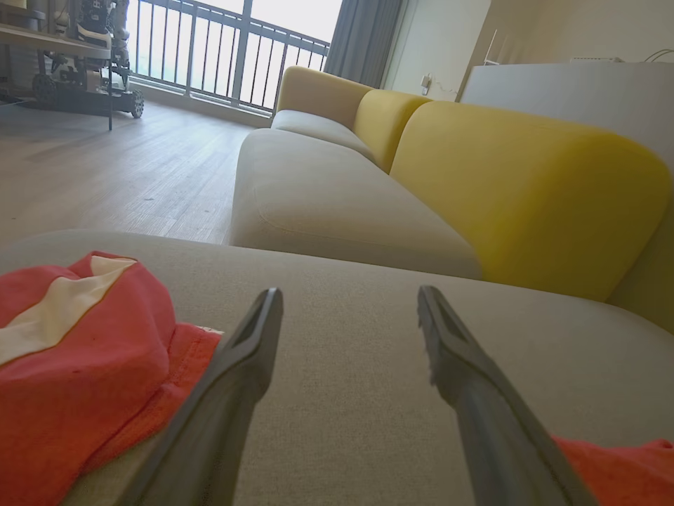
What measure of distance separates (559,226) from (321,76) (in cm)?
229.0

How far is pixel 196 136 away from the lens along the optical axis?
95.16 inches

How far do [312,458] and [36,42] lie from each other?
2140mm

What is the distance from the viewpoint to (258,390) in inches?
3.19

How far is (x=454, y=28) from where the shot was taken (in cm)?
193.3

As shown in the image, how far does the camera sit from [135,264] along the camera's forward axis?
282 millimetres

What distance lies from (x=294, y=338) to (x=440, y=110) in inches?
49.49

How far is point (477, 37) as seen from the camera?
167.2cm

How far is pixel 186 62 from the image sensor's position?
123.98 inches

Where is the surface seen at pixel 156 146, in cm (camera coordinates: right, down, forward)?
(-105.5, -62.0, 200.4)

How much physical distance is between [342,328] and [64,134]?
84.74 inches

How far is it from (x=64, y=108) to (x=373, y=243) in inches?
97.52

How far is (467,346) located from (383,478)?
19.3 cm

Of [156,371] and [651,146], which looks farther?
[651,146]

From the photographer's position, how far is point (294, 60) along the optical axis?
3.289 metres

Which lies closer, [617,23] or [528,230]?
[528,230]

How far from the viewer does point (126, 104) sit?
7.752 ft

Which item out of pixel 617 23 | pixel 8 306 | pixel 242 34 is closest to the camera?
pixel 8 306

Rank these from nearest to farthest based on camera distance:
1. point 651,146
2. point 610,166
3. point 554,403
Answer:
point 554,403 < point 610,166 < point 651,146

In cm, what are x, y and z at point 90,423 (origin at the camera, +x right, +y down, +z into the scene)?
(-13.4, 9.3, 18.8)

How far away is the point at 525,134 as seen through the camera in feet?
2.692

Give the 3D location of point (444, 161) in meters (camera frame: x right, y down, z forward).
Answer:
(0.364, -0.311, 1.158)

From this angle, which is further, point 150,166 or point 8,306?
point 150,166
